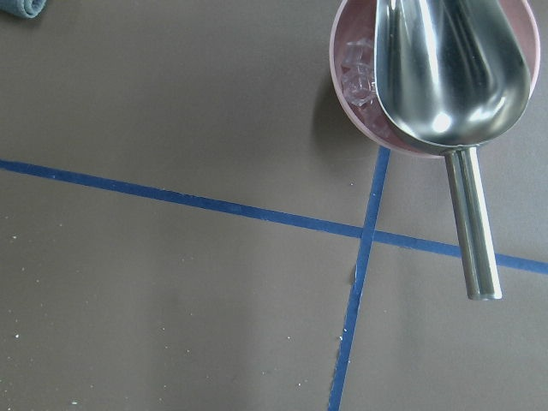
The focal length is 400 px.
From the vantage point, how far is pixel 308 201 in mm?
354

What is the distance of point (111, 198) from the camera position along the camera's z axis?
35.9 centimetres

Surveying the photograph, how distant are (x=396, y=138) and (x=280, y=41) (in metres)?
0.14

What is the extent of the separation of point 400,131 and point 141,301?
0.26 metres

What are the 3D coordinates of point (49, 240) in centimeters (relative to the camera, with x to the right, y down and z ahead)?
(-20.6, 3.3, 36.0)

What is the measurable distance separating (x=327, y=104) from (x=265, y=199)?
102mm

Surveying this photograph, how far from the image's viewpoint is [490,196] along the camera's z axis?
352 mm

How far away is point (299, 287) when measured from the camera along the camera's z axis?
13.98 inches

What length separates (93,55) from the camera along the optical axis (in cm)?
35.8

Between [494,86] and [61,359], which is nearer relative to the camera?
[494,86]

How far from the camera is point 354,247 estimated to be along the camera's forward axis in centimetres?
35.4

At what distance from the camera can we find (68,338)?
36.0cm

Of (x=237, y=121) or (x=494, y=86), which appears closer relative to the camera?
(x=494, y=86)

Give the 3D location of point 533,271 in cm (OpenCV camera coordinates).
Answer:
(23.0, 5.9, 35.1)

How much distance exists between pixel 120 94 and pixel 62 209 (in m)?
0.12

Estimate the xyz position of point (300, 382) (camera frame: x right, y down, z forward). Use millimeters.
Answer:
(23, 160, 355)

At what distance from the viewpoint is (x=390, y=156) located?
1.160 ft

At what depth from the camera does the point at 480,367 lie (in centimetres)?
35.2

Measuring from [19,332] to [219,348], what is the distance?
18.5cm

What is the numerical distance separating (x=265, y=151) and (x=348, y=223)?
0.321 ft

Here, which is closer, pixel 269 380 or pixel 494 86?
pixel 494 86
